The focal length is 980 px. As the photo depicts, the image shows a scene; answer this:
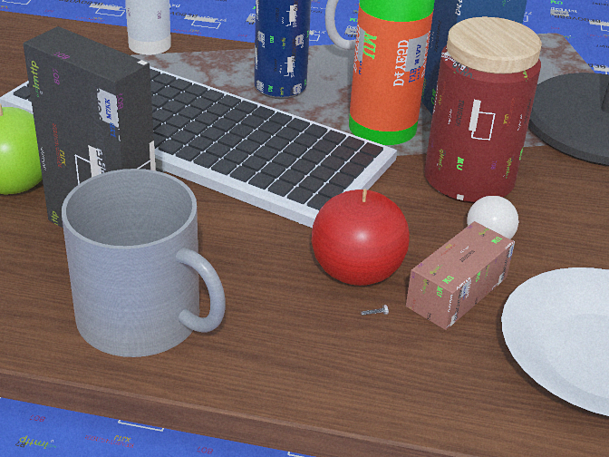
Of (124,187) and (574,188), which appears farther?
(574,188)

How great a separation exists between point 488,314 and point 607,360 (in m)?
0.091

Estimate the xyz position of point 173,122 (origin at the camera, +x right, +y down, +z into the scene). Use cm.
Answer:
(-12.0, -9.7, 89.4)

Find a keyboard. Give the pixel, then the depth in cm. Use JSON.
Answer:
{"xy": [250, 148], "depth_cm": 86.7}

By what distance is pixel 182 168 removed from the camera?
0.846 metres

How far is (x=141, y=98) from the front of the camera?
0.691 metres

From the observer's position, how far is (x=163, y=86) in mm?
947

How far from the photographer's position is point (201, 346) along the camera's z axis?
69.2cm

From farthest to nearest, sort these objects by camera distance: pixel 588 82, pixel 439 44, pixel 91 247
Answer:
pixel 588 82, pixel 439 44, pixel 91 247

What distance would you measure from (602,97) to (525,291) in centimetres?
32.1

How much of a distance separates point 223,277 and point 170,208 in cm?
8.1

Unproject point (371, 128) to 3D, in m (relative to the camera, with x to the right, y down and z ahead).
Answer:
(0.061, -0.093, 0.904)

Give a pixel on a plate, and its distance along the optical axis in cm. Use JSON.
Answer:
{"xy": [601, 341], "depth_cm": 71.1}

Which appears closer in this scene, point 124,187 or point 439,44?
point 124,187

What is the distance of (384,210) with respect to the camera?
0.720 meters

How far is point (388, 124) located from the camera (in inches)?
35.34

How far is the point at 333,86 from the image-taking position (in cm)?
99.4

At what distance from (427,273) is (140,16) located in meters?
0.465

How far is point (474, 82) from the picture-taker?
0.771 m

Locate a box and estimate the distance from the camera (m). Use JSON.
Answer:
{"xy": [459, 275], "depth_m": 0.710}
